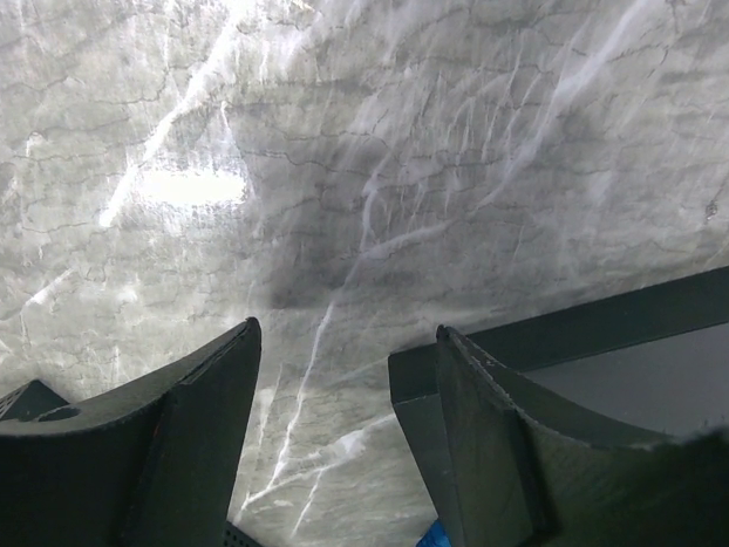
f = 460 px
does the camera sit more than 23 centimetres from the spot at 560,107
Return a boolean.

false

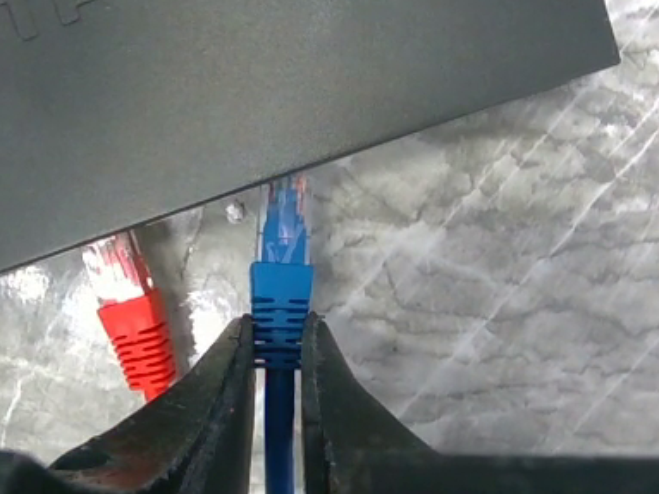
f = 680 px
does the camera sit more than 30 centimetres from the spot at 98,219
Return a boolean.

false

